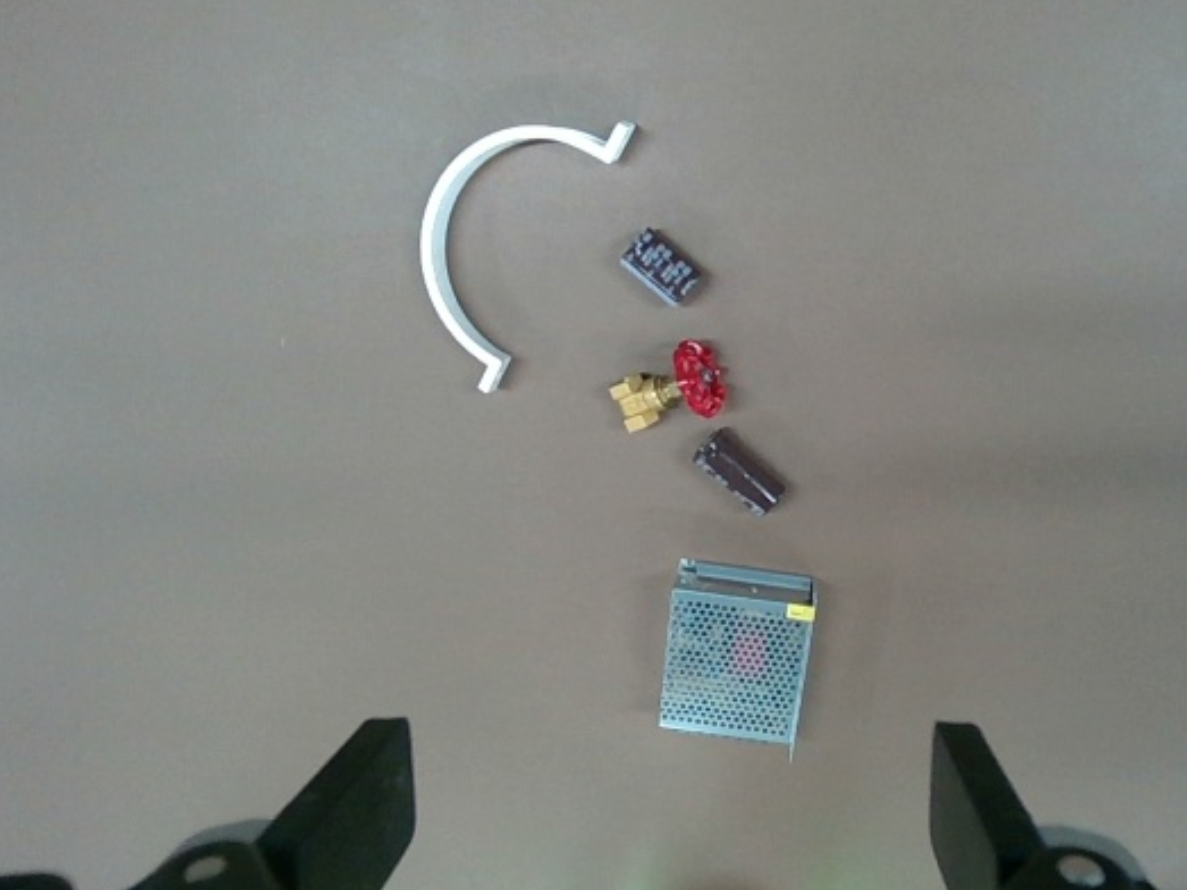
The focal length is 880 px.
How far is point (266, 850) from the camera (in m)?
0.11
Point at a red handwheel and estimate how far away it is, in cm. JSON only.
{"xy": [697, 362], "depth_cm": 56.7}
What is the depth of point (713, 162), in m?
0.57
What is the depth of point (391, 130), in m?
0.58
